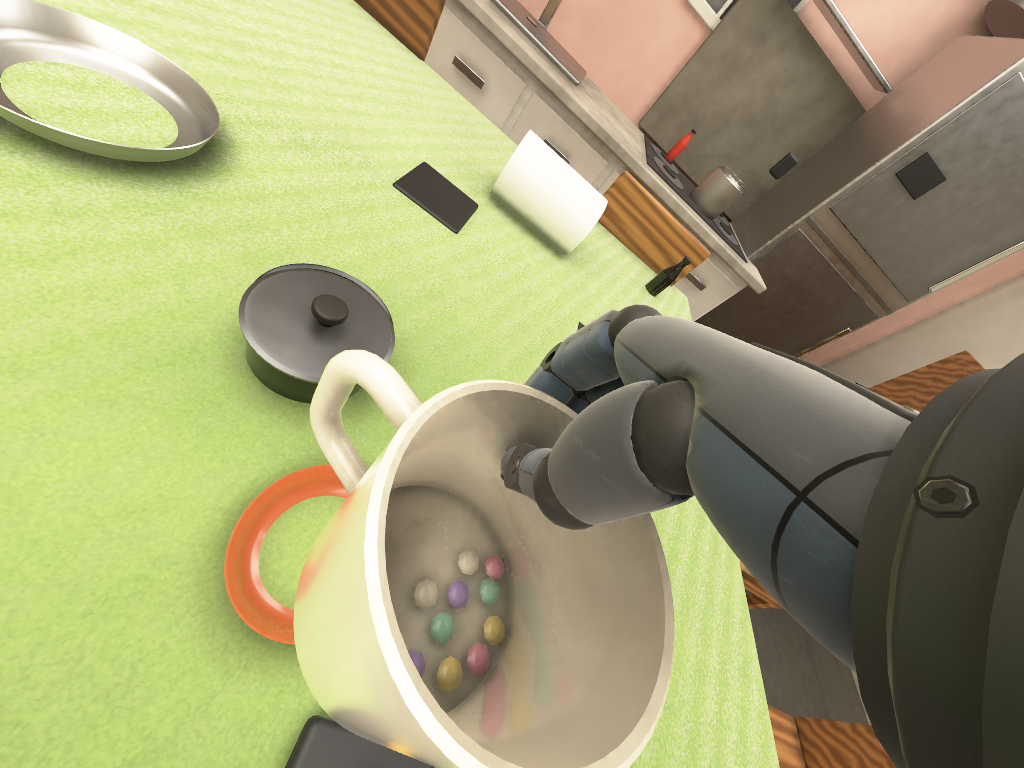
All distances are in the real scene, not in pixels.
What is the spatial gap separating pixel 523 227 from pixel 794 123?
2.565 metres

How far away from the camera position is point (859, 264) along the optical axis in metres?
2.246

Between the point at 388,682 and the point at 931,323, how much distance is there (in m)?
4.637

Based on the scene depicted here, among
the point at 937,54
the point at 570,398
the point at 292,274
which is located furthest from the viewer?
the point at 937,54

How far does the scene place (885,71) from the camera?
7.109ft

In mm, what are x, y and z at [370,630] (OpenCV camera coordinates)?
(-26, 46, 68)

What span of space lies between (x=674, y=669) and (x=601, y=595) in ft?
2.075

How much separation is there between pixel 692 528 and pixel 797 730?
0.942 meters

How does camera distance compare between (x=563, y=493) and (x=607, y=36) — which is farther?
(x=607, y=36)

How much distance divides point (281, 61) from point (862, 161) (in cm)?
276.0

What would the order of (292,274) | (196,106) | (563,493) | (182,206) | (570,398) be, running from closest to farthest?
(563,493) < (570,398) < (292,274) < (182,206) < (196,106)

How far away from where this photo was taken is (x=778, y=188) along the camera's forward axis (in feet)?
8.182

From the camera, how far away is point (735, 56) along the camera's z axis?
2.215m

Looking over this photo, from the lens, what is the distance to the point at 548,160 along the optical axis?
0.947m

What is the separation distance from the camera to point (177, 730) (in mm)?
285

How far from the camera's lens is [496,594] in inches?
6.57

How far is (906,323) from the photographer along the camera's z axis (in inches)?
123.88

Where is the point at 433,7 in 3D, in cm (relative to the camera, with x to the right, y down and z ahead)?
(-24.4, -116.8, 112.4)

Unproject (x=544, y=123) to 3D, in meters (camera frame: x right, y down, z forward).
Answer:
(0.174, -1.398, 1.945)

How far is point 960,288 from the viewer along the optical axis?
2869 millimetres

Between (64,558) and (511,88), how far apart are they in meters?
2.324

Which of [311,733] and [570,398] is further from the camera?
[311,733]
